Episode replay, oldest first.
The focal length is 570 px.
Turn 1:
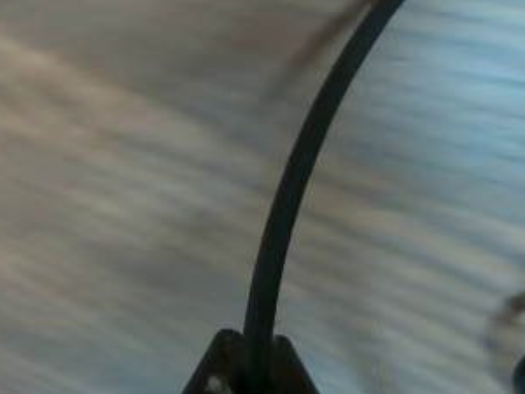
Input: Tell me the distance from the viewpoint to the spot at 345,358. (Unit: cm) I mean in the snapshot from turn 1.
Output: 14.6cm
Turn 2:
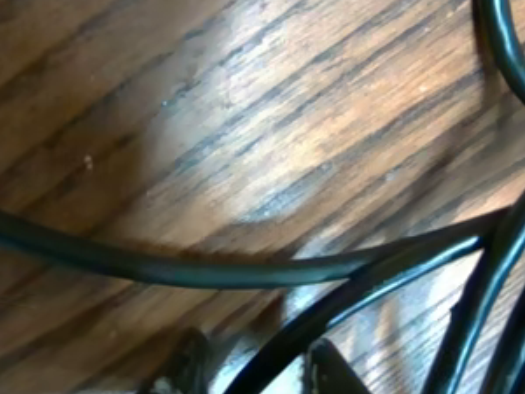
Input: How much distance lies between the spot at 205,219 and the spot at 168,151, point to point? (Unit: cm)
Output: 1.3cm
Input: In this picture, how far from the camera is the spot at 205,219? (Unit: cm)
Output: 8.8cm
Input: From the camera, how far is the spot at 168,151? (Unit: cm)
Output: 8.2cm
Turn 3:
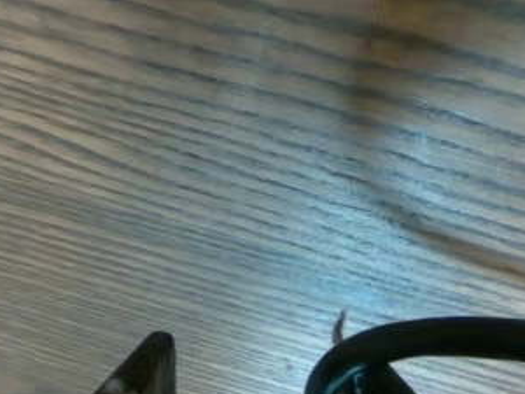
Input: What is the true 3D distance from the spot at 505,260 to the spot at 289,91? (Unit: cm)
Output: 6.0cm
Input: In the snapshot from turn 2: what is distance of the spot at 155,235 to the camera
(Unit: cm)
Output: 8.6cm
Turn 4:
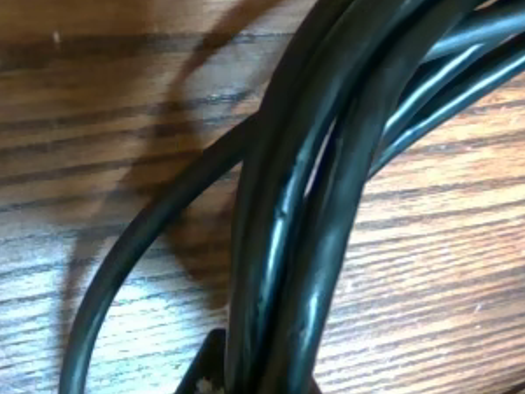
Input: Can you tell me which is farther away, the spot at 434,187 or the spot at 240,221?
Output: the spot at 434,187
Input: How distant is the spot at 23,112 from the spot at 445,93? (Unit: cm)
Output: 6.0cm
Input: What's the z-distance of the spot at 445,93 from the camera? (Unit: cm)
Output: 8.5cm
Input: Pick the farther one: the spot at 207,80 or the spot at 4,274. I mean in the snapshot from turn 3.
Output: the spot at 4,274
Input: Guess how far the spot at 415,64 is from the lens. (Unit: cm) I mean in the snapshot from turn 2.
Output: 9.1cm
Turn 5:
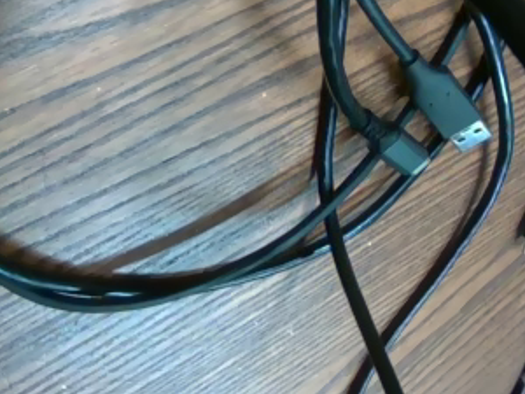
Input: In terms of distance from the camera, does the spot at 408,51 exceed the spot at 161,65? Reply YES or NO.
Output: YES
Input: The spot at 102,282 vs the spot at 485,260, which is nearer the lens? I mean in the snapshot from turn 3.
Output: the spot at 485,260
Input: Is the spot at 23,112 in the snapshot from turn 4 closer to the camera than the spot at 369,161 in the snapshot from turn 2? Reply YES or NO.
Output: YES
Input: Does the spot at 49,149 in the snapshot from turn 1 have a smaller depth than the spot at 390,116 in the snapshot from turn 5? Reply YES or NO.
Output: YES
